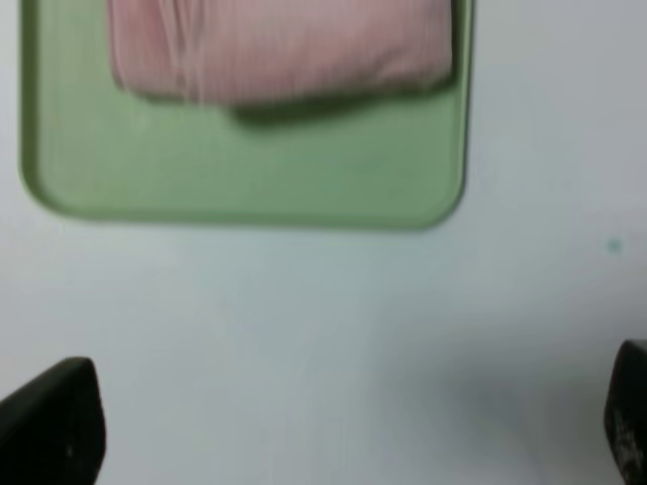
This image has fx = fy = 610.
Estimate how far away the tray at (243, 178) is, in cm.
37.4
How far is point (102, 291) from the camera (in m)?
0.394
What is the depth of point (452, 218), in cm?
38.2
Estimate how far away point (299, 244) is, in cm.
38.7
